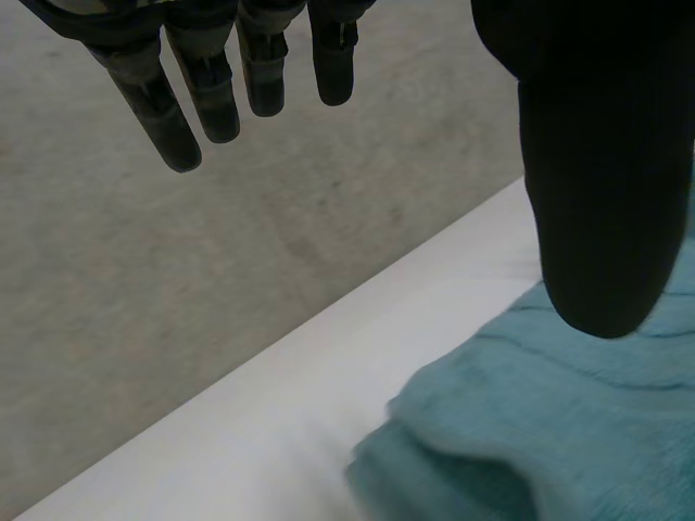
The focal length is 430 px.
[INFO] farther target (the point at (471, 207), the point at (308, 329)): point at (471, 207)
[INFO] the point at (443, 322) depth estimate (centimeters): 47.5
[INFO] deeper object, the point at (247, 271) vs the point at (232, 437): point at (247, 271)
[INFO] the point at (238, 295) depth (centimeters): 64.5
[INFO] range the point at (247, 271) to the point at (443, 322) (centimeters): 31.9
